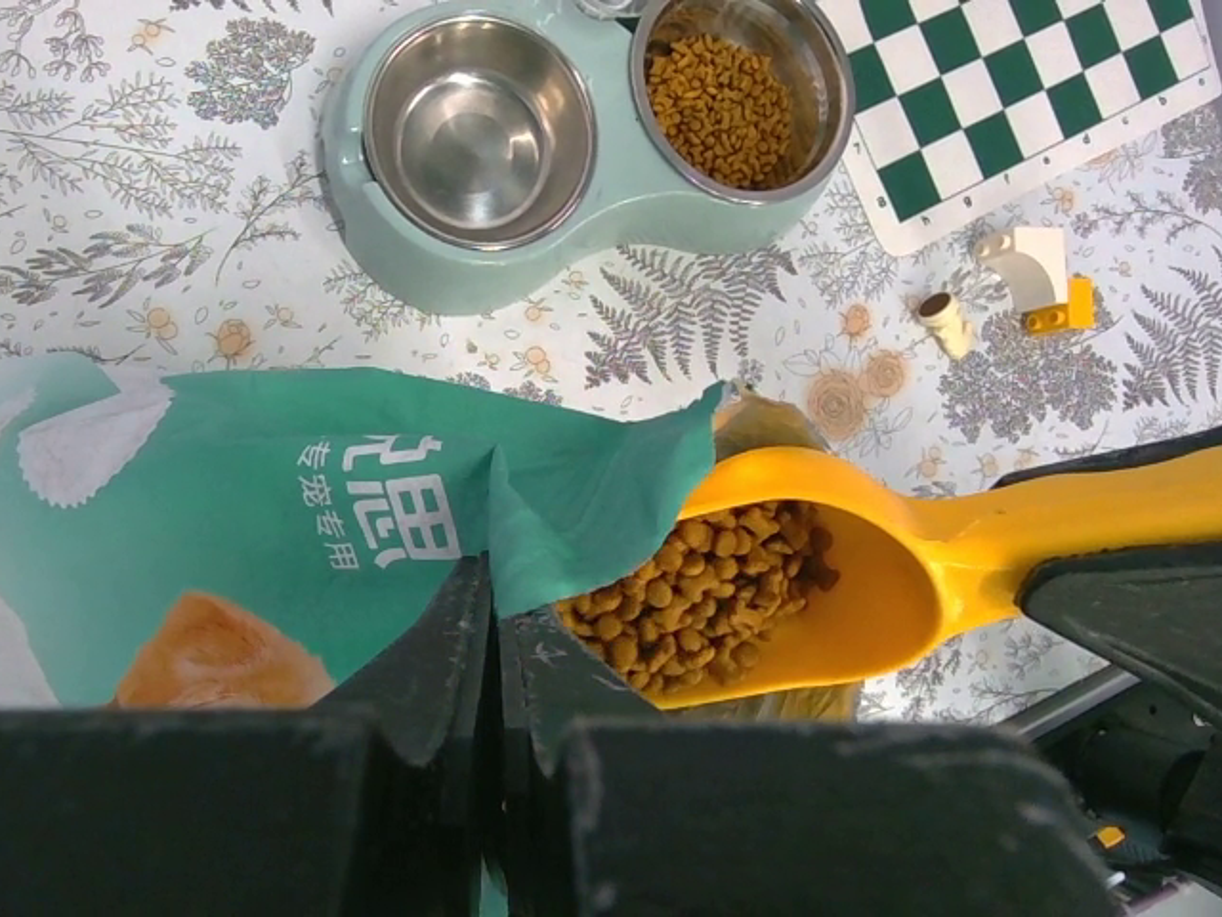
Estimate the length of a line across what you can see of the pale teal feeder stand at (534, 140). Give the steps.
True size ≈ 29.7 cm
Opposite edges: (331, 188), (849, 68)
Size in pixels = sqrt((849 - 331)^2 + (188 - 68)^2) = 532 px
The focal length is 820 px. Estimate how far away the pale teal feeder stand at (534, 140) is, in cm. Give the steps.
Distance from the camera = focal length * true size / size in pixels = 820 * 29.7 / 532 = 45.8 cm
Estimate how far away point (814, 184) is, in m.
0.450
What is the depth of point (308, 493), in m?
0.164
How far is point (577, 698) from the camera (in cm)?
8.3
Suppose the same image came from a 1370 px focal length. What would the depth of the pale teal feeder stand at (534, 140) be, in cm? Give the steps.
Distance from the camera = focal length * true size / size in pixels = 1370 * 29.7 / 532 = 76.5 cm
